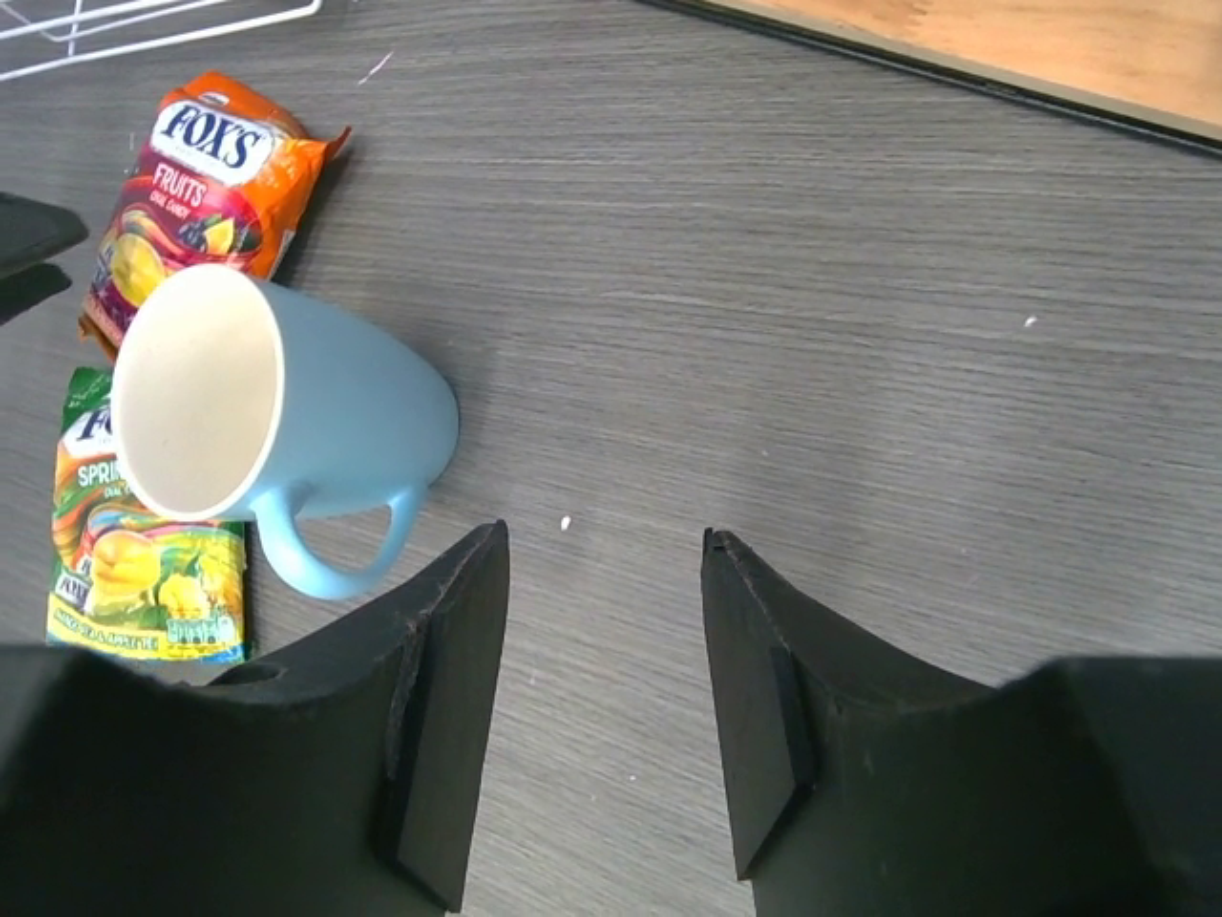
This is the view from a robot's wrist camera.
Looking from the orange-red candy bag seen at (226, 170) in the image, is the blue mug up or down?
down

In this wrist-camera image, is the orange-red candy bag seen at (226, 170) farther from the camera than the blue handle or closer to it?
farther

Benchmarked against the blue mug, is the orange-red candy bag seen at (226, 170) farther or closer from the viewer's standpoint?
farther

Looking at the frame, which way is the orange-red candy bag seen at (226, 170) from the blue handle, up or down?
up

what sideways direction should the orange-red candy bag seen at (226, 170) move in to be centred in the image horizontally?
right

